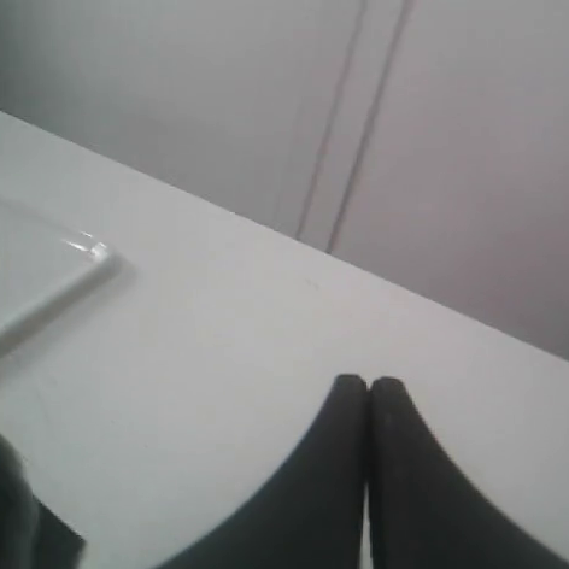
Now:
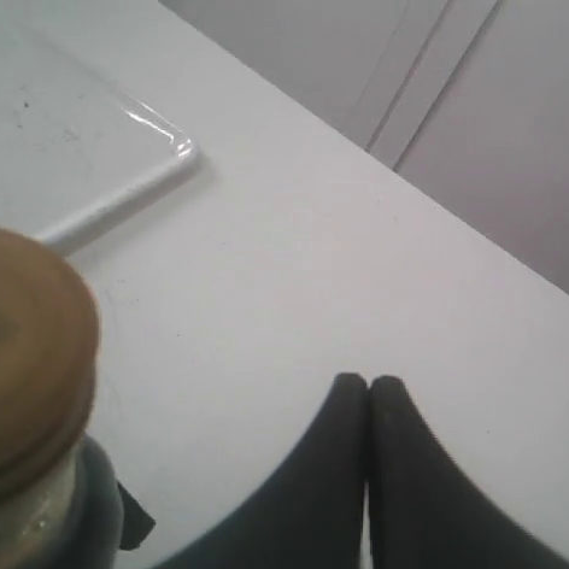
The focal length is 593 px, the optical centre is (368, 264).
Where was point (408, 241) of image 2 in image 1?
[335, 299]
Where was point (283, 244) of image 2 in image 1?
[211, 320]
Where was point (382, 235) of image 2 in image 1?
[310, 298]
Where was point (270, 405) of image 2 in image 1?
[216, 468]
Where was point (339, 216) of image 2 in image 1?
[264, 288]
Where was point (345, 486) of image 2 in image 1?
on the gripper
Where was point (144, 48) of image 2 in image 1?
[50, 176]
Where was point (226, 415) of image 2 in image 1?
[170, 485]
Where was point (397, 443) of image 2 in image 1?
on the gripper
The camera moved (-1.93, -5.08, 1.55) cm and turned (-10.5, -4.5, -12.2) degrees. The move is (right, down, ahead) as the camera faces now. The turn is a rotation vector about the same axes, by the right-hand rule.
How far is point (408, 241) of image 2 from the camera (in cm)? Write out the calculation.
In image 1: (335, 299)
Lens distortion: small
Without the rotation = (335, 299) rotated by (10.5, 4.5, 12.2) degrees = (386, 188)
Shift in y = 188 − 241 = -53 px
Pixels from centre = 188 − 264 = -76 px
Depth = (focal length × move down − pixels from centre × move ahead) ÷ shift = (593 × (-5.08) − (-76) × 1.55) ÷ (-53) = (-3012.44 − (-117.8)) ÷ (-53) = -2894.64 ÷ (-53) = 54.6 cm
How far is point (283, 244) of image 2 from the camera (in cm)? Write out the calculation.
In image 1: (211, 320)
Lens distortion: small
Without the rotation = (211, 320) rotated by (10.5, 4.5, 12.2) degrees = (262, 183)
Shift in y = 183 − 244 = -61 px
Pixels from centre = 183 − 264 = -81 px
Depth = (focal length × move down − pixels from centre × move ahead) ÷ shift = (593 × (-5.08) − (-81) × 1.55) ÷ (-61) = (-3012.44 − (-125.55)) ÷ (-61) = -2886.89 ÷ (-61) = 47.3 cm
